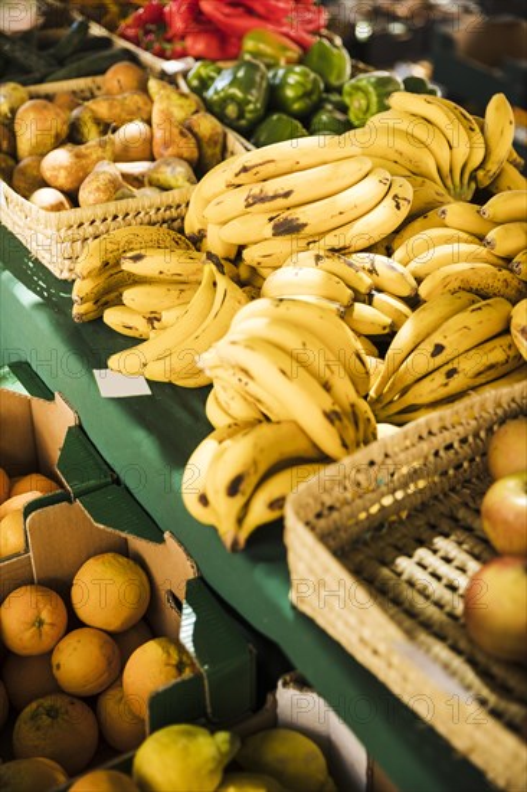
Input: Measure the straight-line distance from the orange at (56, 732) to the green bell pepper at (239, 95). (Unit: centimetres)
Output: 84 cm
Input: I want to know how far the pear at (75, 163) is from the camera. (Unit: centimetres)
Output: 148 cm
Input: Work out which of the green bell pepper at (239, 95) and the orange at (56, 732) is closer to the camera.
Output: the orange
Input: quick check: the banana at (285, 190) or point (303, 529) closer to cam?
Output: point (303, 529)
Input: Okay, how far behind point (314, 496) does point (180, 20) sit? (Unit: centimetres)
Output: 88 cm
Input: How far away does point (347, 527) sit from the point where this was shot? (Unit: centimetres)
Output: 103 cm
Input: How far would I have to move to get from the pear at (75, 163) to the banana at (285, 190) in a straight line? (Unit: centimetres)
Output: 33 cm
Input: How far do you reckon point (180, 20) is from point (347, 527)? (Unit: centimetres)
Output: 108 cm
